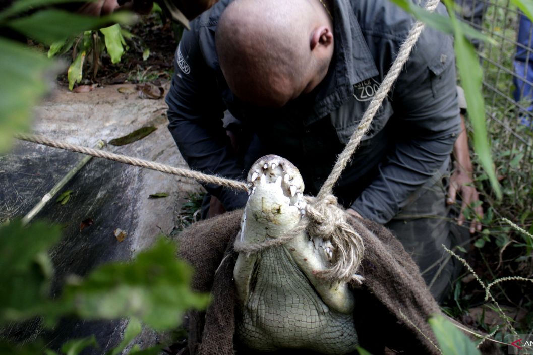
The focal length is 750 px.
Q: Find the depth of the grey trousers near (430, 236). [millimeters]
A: 1953mm
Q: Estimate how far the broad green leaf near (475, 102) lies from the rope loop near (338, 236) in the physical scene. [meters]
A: 0.598m
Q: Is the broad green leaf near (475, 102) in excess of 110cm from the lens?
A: Nope
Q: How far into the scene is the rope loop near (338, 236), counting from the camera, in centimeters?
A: 132.9cm
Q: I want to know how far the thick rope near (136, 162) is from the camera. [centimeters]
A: 141.3cm
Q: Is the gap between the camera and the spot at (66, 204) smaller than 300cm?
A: Yep
